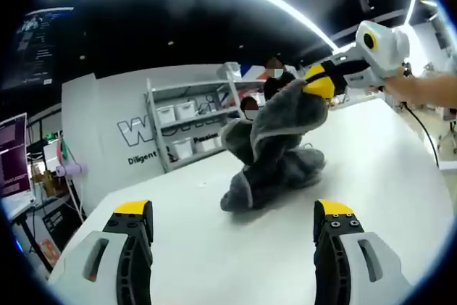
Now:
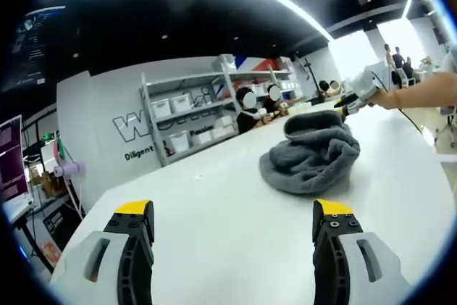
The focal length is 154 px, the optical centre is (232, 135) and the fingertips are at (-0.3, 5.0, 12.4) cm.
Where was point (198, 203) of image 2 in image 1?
[201, 210]
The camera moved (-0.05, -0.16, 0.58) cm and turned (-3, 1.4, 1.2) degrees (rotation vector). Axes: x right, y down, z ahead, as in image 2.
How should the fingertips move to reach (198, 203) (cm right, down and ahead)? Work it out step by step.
Same point in image 1: (201, 210)
Lens distortion: small
Corrected for the turn = (201, 210) rotated by (3, -1.4, -1.2) degrees = (199, 201)
Disparity in y = 201 - 203 = -2 px, too small to triangulate
Estimated depth: about 28.8 cm
Right of the camera: about -6.9 cm
Down from the camera: about 14.1 cm
From the fingertips = (right, down, depth) - fingertips = (-6.9, 14.1, 28.8) - (-0.3, 5.0, 12.4) = (-6.6, 9.1, 16.4) cm
Would the fingertips close on that exact spot? no
